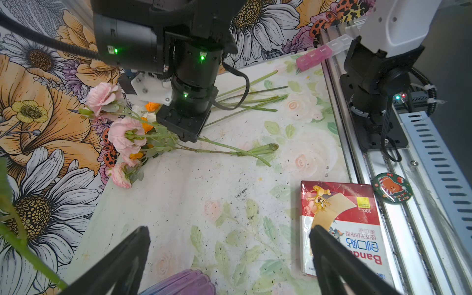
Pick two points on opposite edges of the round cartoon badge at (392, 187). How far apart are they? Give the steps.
Physical span ≈ 4.8 cm
Edge pixels: (388, 201), (397, 175)
Apparent span = √((397 - 388)² + (201 - 175)²) = 28 px
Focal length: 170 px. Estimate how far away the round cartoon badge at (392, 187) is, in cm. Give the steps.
Distance from the camera = focal length · physical span / apparent span = 170 · 4.8 / 28 = 29.1 cm
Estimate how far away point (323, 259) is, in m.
0.085
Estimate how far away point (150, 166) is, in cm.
52.9
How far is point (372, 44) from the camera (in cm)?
24.5
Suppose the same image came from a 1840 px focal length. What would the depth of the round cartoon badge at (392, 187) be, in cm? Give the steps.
Distance from the camera = focal length · physical span / apparent span = 1840 · 4.8 / 28 = 315.4 cm
